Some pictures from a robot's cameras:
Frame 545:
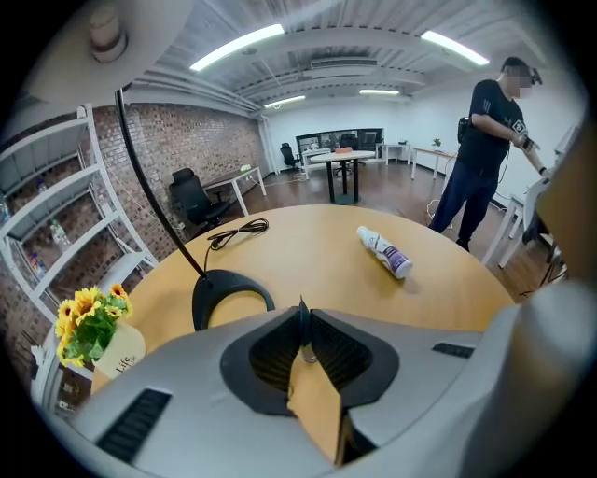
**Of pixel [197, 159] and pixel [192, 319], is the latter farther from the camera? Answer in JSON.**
{"estimate": false}

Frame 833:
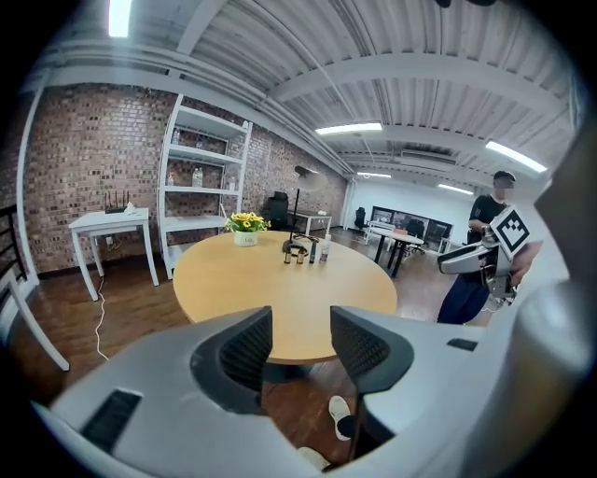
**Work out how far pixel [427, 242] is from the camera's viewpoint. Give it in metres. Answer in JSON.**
{"estimate_m": 4.44}

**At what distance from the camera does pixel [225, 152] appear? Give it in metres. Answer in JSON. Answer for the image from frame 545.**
{"estimate_m": 2.88}

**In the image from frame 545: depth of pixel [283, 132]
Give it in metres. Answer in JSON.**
{"estimate_m": 4.50}

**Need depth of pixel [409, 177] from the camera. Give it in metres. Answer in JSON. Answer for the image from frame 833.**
{"estimate_m": 4.41}

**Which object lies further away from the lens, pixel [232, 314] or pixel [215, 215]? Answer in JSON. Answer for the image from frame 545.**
{"estimate": "pixel [215, 215]"}

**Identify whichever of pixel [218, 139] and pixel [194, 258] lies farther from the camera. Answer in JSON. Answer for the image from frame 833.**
{"estimate": "pixel [218, 139]"}

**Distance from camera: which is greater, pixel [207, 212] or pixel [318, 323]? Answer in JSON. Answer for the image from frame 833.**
{"estimate": "pixel [207, 212]"}

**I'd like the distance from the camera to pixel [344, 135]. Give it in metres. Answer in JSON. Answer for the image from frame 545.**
{"estimate_m": 3.90}

